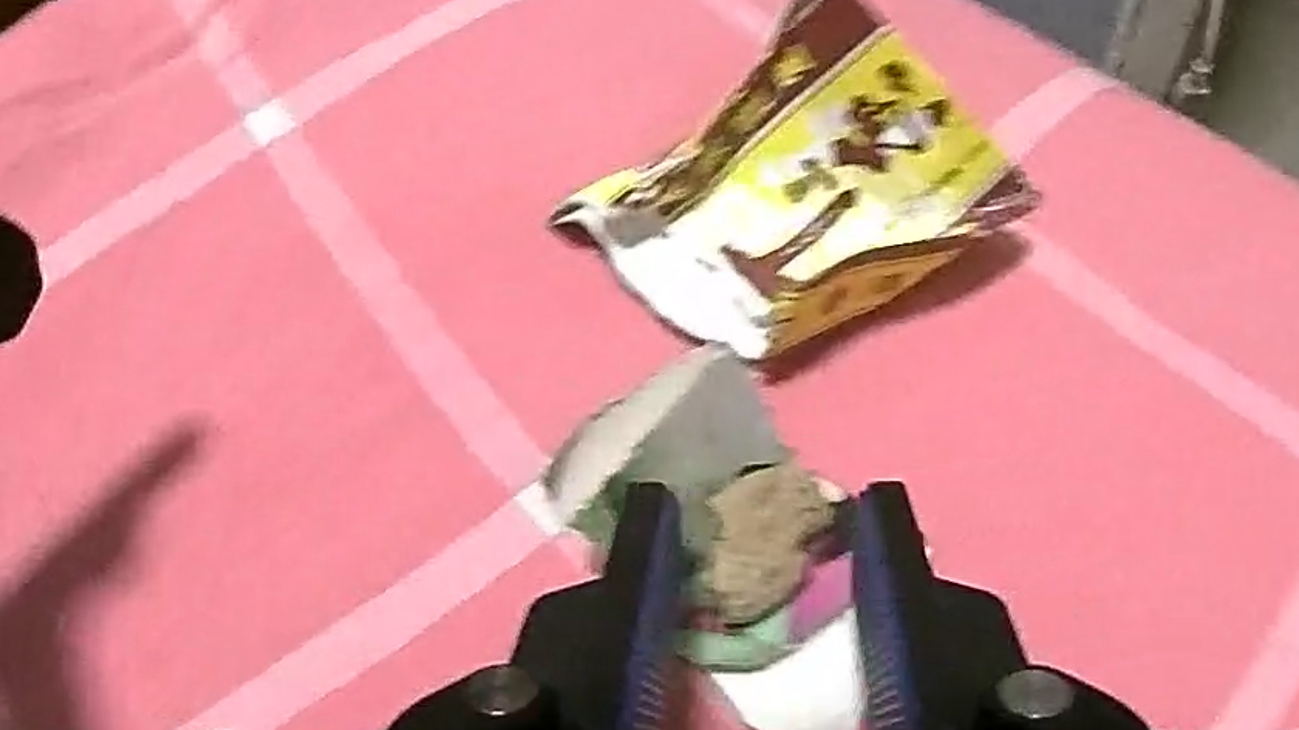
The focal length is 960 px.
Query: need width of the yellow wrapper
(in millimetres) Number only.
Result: 45
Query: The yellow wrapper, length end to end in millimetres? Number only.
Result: 64
